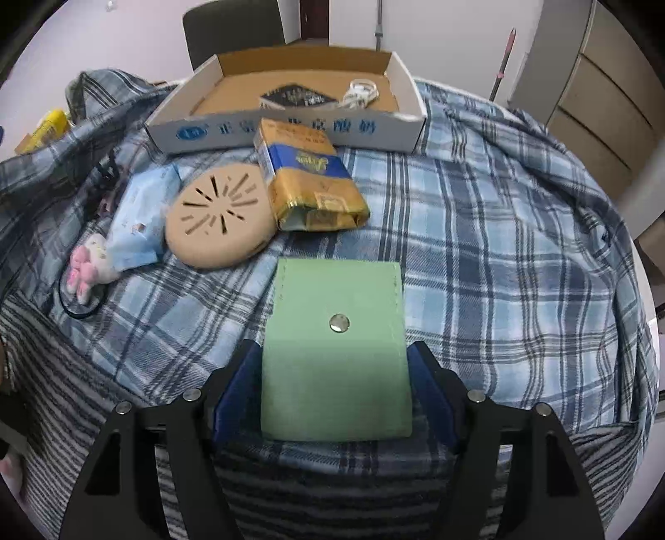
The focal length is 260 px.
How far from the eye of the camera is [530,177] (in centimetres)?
19.1

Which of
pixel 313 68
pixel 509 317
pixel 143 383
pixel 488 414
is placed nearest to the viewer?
pixel 488 414

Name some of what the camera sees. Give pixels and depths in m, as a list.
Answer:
- metal snap button [339,323]: 0.121 m
- blue-and-white plaid cloth [498,232]: 0.156 m

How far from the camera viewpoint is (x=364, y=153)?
0.624 ft

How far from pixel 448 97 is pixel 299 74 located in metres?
0.200

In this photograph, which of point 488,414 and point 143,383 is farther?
point 143,383

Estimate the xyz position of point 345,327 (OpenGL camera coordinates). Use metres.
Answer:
(0.007, -0.024, -0.121)

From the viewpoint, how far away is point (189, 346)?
0.388ft

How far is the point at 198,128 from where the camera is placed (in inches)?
6.46

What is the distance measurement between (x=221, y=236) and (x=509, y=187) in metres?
0.238

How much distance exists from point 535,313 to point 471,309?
2.20 inches

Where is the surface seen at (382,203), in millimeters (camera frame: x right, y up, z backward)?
(35, 50, -165)

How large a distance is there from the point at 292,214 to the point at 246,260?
0.041 meters

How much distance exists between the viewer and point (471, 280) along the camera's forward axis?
14.2cm

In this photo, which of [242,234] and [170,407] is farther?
[242,234]

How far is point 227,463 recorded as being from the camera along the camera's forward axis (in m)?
0.086

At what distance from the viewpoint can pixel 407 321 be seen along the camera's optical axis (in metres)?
0.131

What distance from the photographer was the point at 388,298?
0.431 feet
